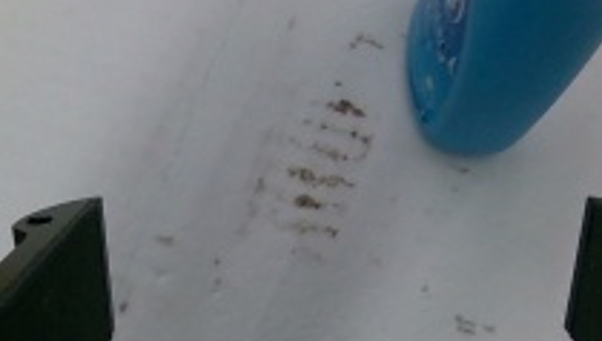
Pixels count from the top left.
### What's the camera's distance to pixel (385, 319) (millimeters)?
245 millimeters

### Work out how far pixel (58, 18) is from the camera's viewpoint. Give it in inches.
11.3 inches

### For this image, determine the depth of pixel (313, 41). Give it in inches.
11.1 inches

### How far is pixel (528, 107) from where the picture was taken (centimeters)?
21.2 centimeters

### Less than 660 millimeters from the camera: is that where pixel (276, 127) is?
yes

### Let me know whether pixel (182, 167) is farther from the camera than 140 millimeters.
yes

